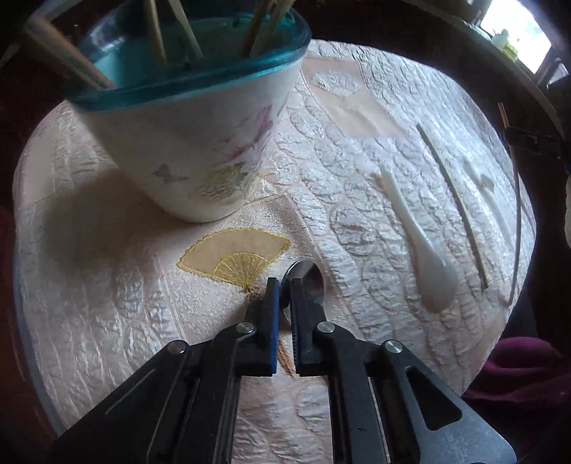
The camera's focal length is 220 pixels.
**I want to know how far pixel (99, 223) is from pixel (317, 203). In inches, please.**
6.9

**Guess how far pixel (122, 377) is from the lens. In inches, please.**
3.6

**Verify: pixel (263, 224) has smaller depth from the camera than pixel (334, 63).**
yes

